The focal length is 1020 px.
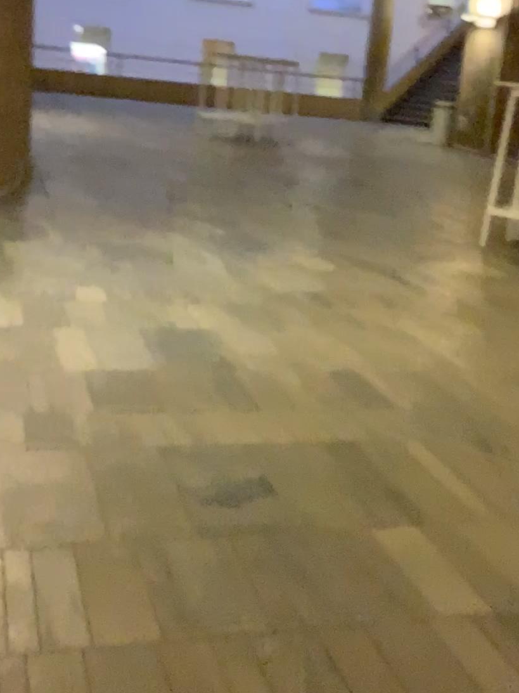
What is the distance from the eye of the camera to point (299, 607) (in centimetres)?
233

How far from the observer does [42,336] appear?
13.6 feet

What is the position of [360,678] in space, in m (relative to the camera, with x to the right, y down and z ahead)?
(0.21, 0.67, 2.08)

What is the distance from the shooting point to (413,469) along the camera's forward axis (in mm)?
3192

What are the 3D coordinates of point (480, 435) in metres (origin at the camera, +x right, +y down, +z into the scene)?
(0.77, 0.31, 3.54)

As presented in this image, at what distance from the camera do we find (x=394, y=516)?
2844 millimetres

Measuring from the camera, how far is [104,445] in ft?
10.3

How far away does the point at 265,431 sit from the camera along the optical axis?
133 inches

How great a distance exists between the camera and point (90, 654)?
2.09 meters

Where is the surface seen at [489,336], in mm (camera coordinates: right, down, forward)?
(1098, -50, 4829)

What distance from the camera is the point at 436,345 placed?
15.0 feet

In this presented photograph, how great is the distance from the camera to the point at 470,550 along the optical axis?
2684 millimetres
